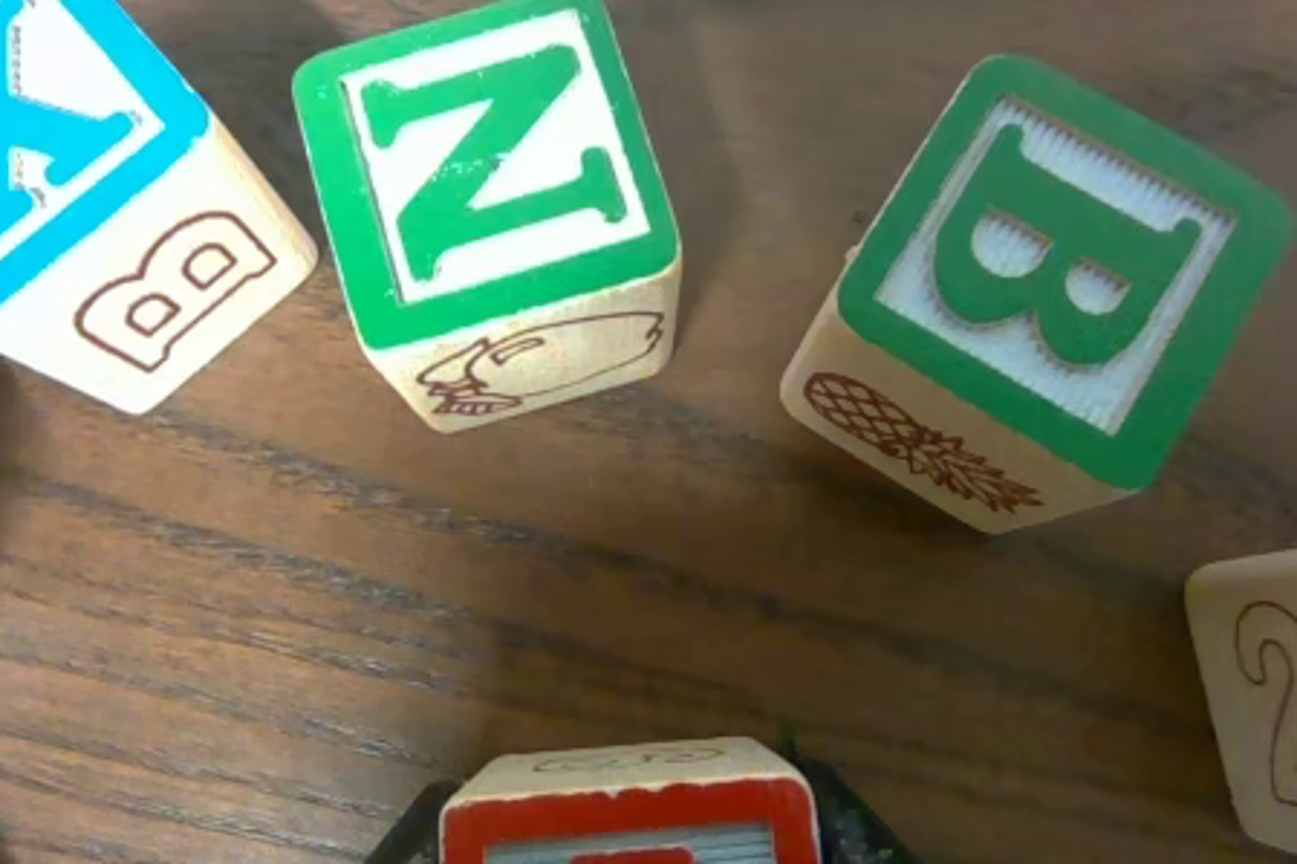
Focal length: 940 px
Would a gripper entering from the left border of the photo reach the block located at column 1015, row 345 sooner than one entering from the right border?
No.
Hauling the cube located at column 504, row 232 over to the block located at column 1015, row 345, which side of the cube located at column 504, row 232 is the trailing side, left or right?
Left.
